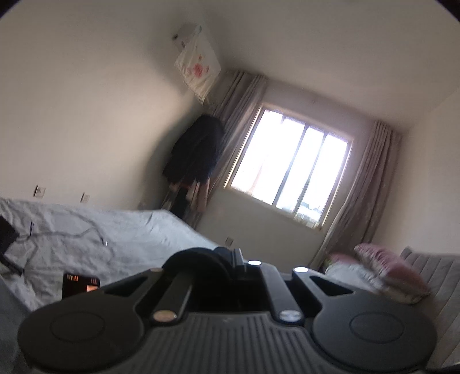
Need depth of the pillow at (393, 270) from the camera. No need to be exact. approx. 0.8 m
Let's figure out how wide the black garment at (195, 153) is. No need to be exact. approx. 0.5 m
